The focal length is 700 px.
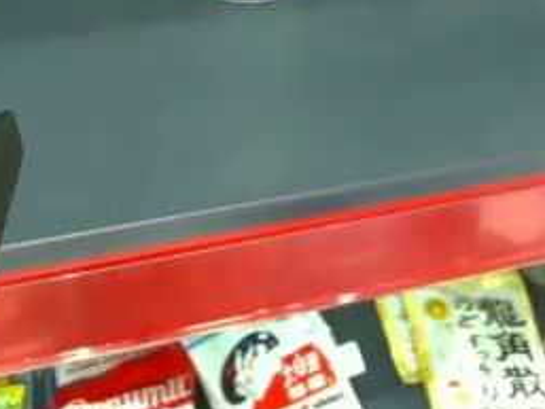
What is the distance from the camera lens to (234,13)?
0.38 meters

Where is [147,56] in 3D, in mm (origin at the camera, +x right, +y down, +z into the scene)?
(-63, -75, 346)

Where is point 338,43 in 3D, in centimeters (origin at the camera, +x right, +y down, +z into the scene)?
(3.3, -8.3, 35.7)

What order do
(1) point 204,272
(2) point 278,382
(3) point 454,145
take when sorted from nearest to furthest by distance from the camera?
1. (1) point 204,272
2. (3) point 454,145
3. (2) point 278,382

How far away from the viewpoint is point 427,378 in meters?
0.67

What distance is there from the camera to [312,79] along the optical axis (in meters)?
0.34

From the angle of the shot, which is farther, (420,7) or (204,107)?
(420,7)

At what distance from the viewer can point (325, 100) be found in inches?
12.70

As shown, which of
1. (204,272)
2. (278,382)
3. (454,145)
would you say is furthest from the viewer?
(278,382)

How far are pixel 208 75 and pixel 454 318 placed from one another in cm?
46.2

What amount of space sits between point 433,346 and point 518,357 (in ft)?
0.27

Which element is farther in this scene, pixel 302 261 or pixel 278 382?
pixel 278 382

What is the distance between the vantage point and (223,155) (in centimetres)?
29.5

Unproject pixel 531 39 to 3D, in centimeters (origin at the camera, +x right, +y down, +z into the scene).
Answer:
(13.3, -8.6, 36.3)

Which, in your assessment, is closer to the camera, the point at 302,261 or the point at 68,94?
the point at 302,261

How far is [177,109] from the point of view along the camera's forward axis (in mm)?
317

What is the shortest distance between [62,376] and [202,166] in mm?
443

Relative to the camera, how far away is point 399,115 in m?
0.32

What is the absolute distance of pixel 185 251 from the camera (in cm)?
26.2

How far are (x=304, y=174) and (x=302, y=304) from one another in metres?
0.05

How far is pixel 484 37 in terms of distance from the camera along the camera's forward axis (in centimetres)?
36.4

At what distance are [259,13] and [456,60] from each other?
0.11 m

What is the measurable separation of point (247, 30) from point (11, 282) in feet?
0.60
